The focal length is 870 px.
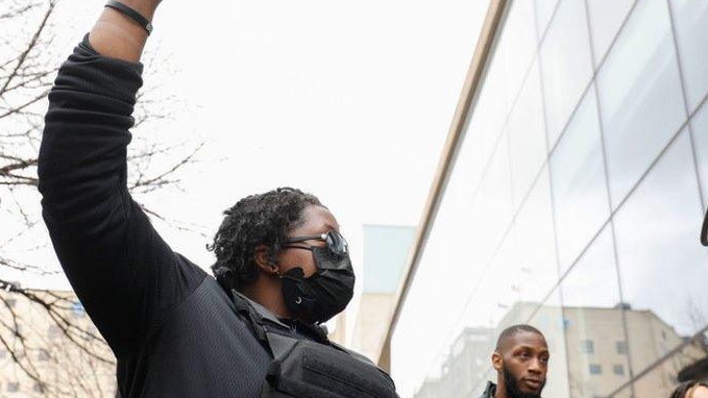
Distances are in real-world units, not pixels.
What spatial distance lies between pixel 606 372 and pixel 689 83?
3897 millimetres

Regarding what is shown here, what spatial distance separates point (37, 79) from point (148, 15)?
8.92 meters

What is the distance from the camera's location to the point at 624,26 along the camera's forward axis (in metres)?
10.8

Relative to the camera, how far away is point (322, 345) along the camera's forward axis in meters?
2.17

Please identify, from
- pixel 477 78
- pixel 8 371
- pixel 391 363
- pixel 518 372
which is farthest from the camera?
pixel 8 371

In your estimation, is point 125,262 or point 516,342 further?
point 516,342

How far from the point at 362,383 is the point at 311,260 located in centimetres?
47

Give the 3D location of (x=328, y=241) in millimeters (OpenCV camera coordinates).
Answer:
(-70, 120, 2455)

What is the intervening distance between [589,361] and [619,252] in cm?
170

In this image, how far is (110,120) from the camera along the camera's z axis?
174 centimetres

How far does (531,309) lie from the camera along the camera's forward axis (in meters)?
14.3

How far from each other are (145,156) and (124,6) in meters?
9.31

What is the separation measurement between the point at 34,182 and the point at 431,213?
1705cm

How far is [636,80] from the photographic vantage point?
33.5 ft

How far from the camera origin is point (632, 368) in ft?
32.8

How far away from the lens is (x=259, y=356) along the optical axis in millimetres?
1934

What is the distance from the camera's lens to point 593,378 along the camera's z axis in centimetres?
1118

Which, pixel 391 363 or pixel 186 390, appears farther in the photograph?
pixel 391 363

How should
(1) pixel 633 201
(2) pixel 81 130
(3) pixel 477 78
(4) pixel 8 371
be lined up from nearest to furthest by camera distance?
1. (2) pixel 81 130
2. (1) pixel 633 201
3. (3) pixel 477 78
4. (4) pixel 8 371

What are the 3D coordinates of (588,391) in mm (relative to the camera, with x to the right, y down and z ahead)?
(3109, 2550, 11346)

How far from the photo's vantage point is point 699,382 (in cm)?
481

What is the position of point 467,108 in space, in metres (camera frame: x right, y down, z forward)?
(2.68, -2.13, 20.48)

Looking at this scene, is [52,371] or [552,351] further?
[52,371]
